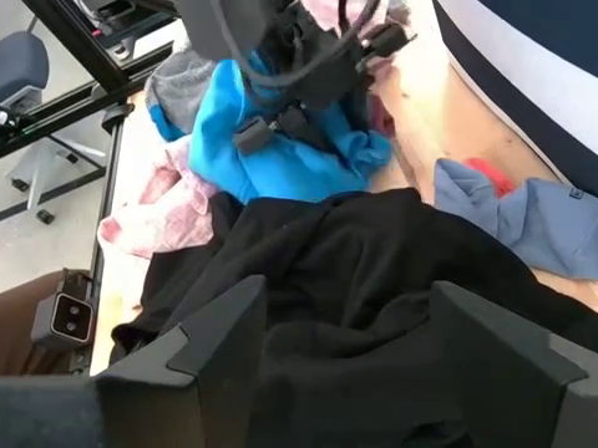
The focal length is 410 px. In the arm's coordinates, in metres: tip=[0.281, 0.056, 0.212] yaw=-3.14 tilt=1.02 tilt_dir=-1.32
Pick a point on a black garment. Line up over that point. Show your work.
Black garment: at (351, 254)
Spot straight below the gripper: (429, 401)
Error right in the image ~ -0.033 m
Error up in the image ~ 0.088 m
Image right, in the arm's axes = (cos(yaw), sin(yaw)) = (cos(-3.14), sin(-3.14)) = (-1.000, -0.002)
Image up, in the arm's axes = (-sin(yaw), cos(yaw)) = (0.002, -1.000)
Move = error right * image right + error up * image up = -0.033 * (-1.000, -0.002) + 0.088 * (0.002, -1.000) = (0.033, -0.088) m
New position = tip + move = (0.281, 0.056) + (0.033, -0.088) = (0.314, -0.032) m
Distance to move = sqrt(0.033**2 + (-0.088)**2) = 0.094 m
Lined up already (within 0.02 m)? 0.094 >= 0.02, so no
